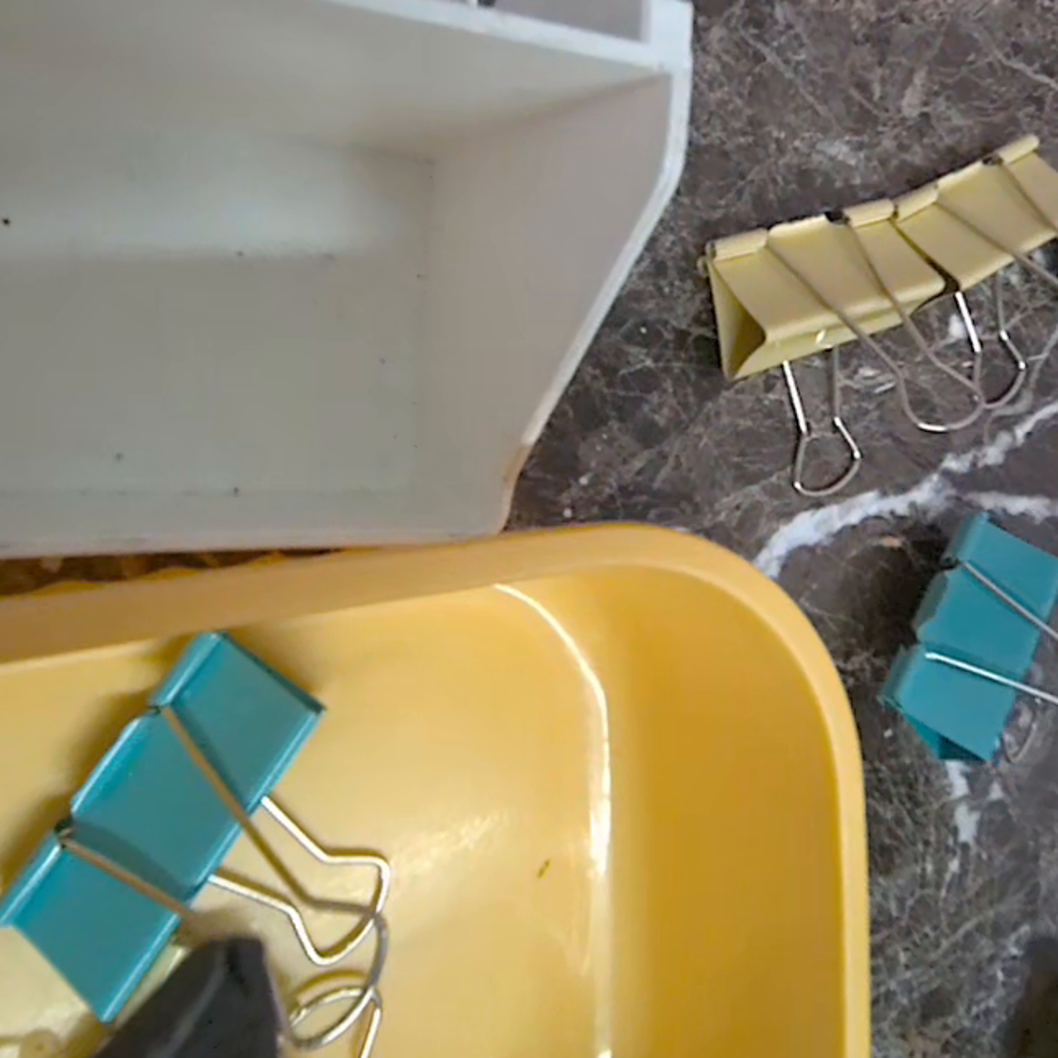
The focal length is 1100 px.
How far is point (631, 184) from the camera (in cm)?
14.0
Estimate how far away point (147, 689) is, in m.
0.185
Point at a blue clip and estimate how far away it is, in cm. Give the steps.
Pixel: (148, 814)
Opposite edges: (90, 774), (218, 866)
Apparent span = √((218 − 90)² + (866 − 774)²) = 158 px
True span ≈ 2.6 cm
Depth = focal length × true span ÷ apparent span = 1100 × 2.6 ÷ 158 = 18.1 cm
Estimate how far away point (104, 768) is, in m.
0.176
